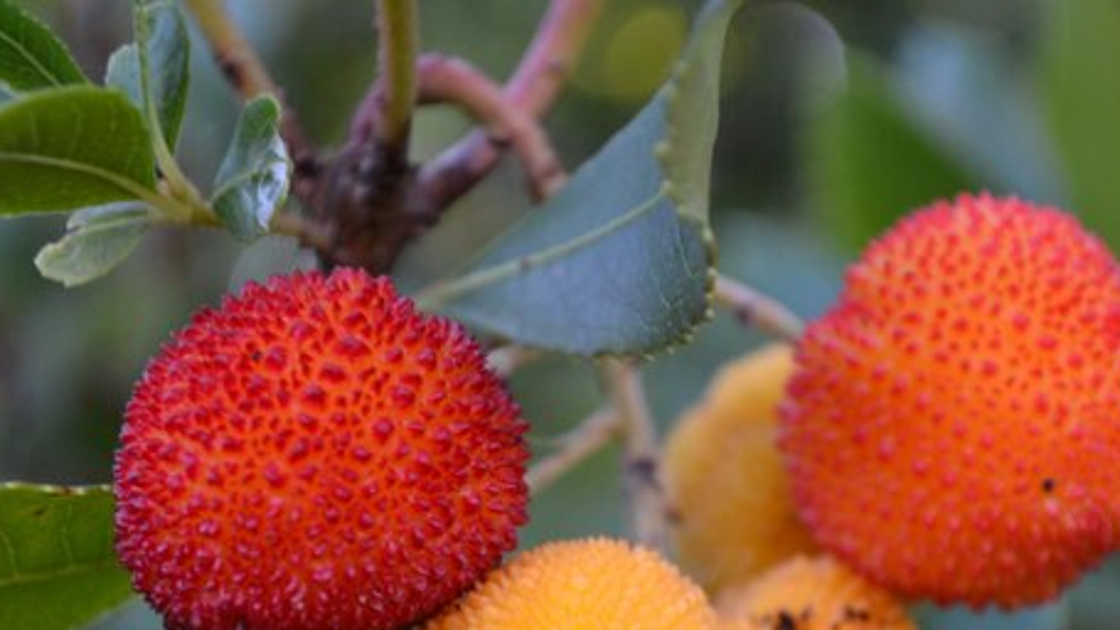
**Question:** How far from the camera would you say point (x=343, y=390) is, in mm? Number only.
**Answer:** 139

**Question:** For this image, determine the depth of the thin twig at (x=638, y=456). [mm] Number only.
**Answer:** 161

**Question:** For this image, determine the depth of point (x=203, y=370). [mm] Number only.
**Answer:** 139

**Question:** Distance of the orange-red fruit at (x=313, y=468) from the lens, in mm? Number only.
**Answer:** 138

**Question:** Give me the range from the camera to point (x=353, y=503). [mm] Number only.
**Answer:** 138

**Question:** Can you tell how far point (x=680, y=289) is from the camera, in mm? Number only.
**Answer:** 143

